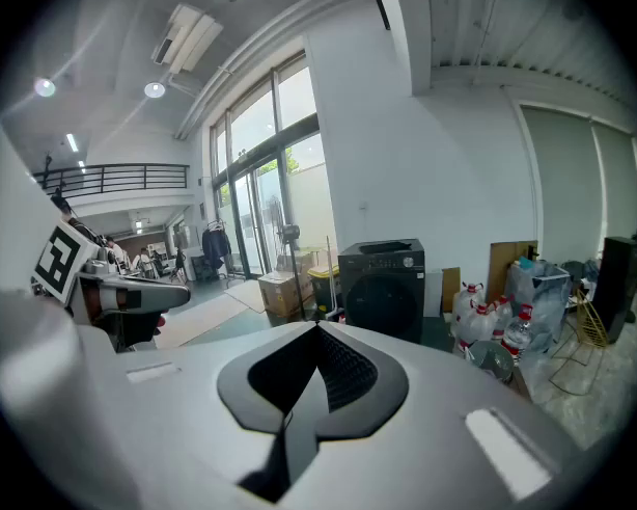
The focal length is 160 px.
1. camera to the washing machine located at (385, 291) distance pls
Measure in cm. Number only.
101.4
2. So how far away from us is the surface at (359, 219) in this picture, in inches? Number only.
67.8
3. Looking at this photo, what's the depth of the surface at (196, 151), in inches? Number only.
136.0
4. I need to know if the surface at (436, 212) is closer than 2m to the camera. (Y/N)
Y.
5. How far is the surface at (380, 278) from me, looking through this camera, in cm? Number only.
100.8
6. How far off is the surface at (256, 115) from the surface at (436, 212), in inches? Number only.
146.5
